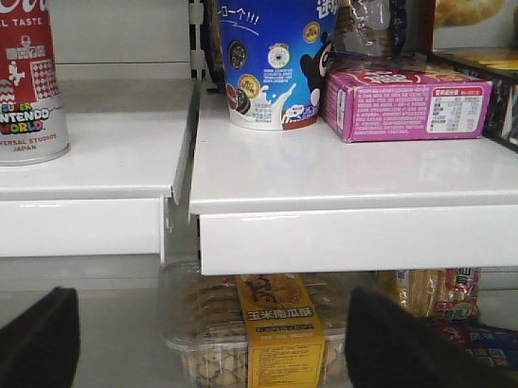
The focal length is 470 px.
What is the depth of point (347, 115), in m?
0.29
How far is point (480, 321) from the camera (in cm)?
56.3
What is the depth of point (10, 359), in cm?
8.2
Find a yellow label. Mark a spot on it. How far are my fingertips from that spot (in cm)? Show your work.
Where the fingertips would meet: at (217, 321), depth ≈ 12.0 cm
Yellow label: at (285, 333), depth ≈ 44.3 cm
Ahead = object depth − fingertip depth = 44.3 − 12.0 = 32.3 cm
Right of the fingertips ≈ 6.5 cm
Down from the fingertips ≈ 9.1 cm
Total distance = √(ahead² + right² + down²) = √(32.3² + 6.5² + 9.1²) = 34.2 cm
